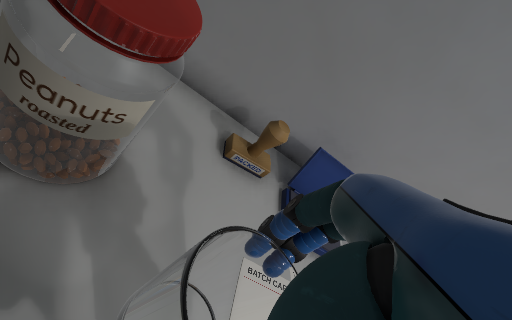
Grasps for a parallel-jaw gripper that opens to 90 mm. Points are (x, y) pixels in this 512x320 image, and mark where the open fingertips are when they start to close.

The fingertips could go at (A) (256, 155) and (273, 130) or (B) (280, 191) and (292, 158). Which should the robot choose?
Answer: A

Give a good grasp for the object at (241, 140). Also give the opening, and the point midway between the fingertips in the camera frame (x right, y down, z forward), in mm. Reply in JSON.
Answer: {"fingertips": [[245, 134], [282, 146]], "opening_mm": 61, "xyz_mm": [11, -23, 370]}

